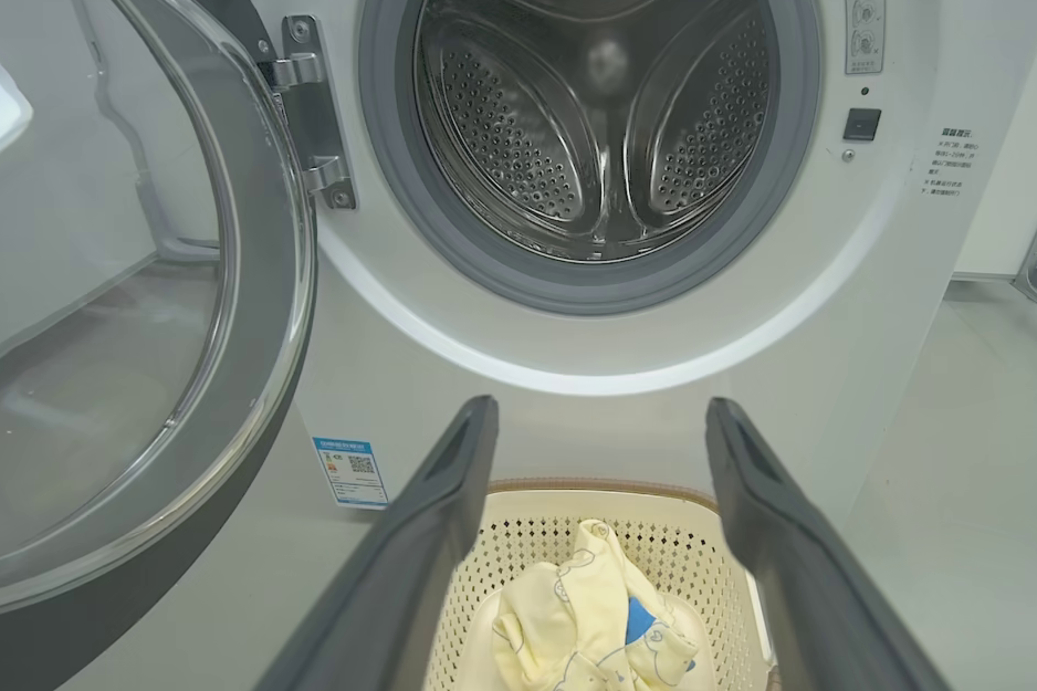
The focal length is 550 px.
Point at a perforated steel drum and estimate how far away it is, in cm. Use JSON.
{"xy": [601, 116], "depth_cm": 41.8}
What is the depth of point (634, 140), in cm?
42.5
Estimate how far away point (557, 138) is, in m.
0.43
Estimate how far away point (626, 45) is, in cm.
38.8
